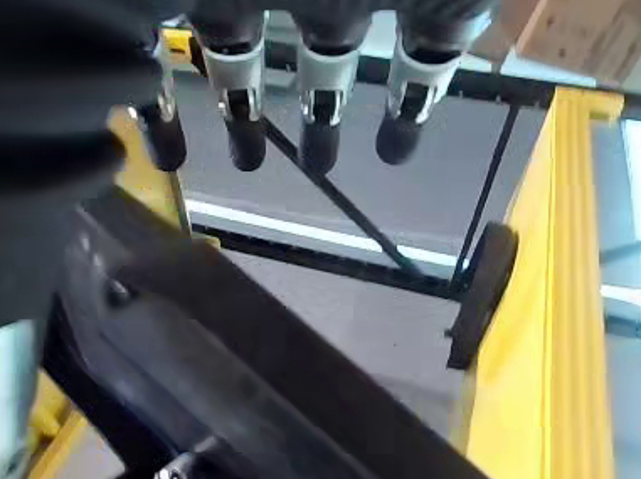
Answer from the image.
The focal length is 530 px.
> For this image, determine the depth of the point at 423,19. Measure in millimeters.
118 mm
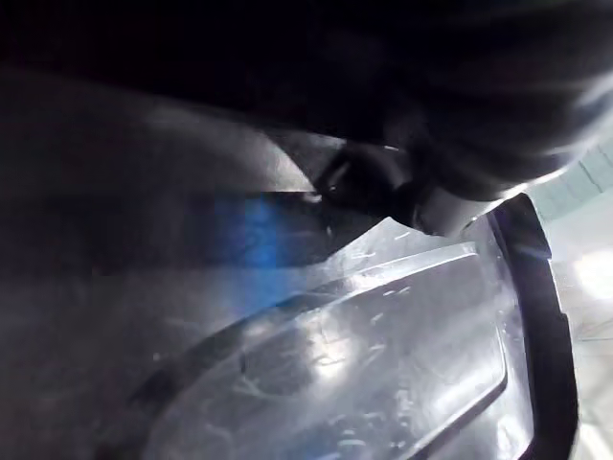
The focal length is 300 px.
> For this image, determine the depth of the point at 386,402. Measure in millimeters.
110 mm
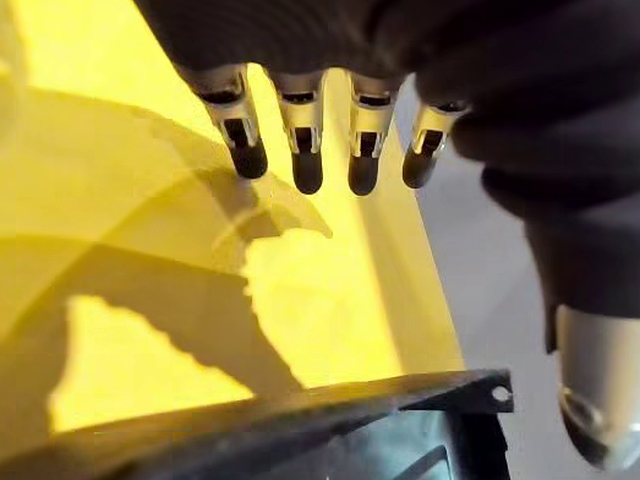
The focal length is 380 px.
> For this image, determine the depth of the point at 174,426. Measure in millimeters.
97 mm
